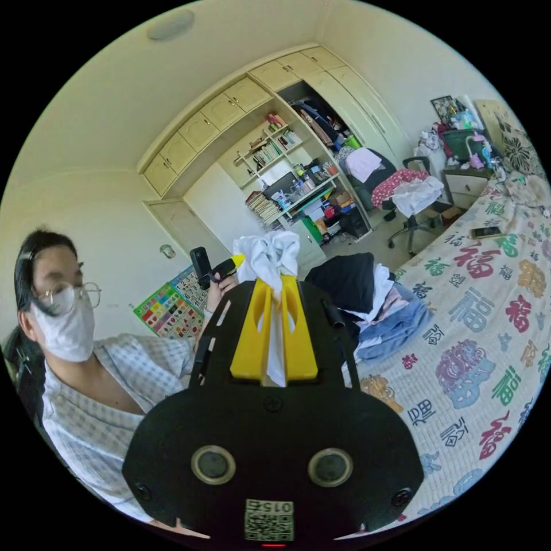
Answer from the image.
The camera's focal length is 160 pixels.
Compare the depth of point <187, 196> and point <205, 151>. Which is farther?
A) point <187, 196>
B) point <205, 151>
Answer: A)
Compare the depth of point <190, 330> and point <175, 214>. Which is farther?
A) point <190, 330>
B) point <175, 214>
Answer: B)
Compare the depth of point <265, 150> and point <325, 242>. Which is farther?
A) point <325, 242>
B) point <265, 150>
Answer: A)
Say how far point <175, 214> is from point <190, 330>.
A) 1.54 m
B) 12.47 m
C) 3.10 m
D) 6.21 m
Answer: A)
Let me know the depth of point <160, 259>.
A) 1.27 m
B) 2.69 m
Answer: A)
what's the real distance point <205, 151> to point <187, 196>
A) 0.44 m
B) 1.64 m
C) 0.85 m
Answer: C)
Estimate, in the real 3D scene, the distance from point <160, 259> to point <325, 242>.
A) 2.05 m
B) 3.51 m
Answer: A)
